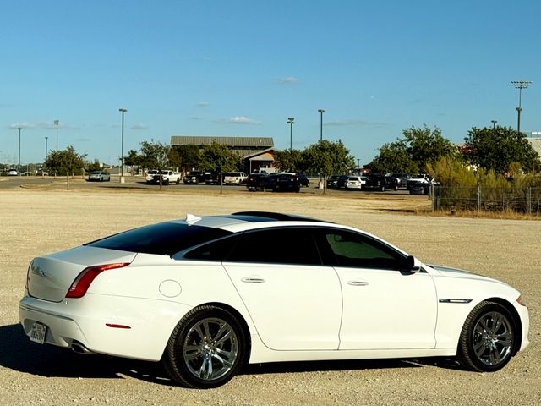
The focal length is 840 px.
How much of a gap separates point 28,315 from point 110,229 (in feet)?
59.5

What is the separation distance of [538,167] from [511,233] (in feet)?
102

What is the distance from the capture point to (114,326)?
264 inches

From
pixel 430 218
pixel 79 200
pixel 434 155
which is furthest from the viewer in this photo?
pixel 434 155

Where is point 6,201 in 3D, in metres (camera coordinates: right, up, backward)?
(-13.65, 0.07, -43.34)

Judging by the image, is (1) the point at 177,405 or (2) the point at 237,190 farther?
(2) the point at 237,190

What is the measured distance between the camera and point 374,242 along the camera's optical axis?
26.3ft

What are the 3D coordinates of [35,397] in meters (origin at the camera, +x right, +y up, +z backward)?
(-1.87, -1.55, -6.68)

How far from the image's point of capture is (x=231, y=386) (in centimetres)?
732

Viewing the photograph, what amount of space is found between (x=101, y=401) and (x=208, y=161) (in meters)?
70.7

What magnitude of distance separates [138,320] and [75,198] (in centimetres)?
4482

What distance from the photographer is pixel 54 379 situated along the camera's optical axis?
289 inches

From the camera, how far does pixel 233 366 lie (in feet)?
23.5

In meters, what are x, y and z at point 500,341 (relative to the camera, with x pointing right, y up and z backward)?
(2.27, -1.36, -8.26)

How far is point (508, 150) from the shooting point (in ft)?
187

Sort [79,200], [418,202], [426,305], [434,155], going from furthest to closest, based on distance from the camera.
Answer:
[434,155] → [418,202] → [79,200] → [426,305]

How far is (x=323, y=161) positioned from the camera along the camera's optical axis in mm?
75375

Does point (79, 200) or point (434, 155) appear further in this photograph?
point (434, 155)

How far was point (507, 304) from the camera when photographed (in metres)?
8.32

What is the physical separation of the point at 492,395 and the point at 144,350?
119 inches

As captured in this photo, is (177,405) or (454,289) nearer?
(177,405)

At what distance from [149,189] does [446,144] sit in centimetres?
2538

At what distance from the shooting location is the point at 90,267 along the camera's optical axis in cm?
691
